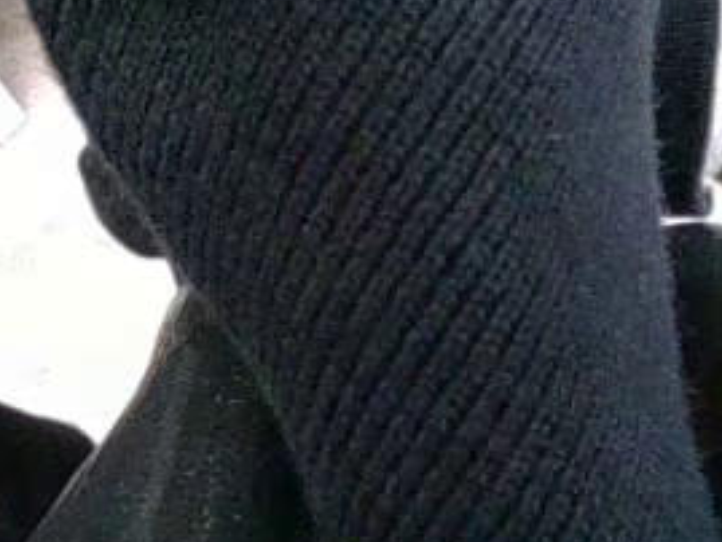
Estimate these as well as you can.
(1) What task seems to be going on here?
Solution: It looks like some dark knitted fabric is being handled, though the exact task isn't clear.
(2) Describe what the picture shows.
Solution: A close-up of dark ribbed knit fabric fills most of the view, with other dark shapes and a bright white area behind it.
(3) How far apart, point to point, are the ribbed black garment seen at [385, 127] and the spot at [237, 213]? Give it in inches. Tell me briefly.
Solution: 0.4 inches
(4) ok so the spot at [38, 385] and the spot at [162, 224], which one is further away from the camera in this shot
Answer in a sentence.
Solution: It's the spot at [38, 385].
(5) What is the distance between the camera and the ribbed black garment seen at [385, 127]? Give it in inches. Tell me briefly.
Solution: Approximately 2.2 inches.
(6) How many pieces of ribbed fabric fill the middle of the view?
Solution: One piece of ribbed fabric fills the middle of the view.
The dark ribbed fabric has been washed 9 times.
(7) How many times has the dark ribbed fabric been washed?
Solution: It has been washed 9 times.
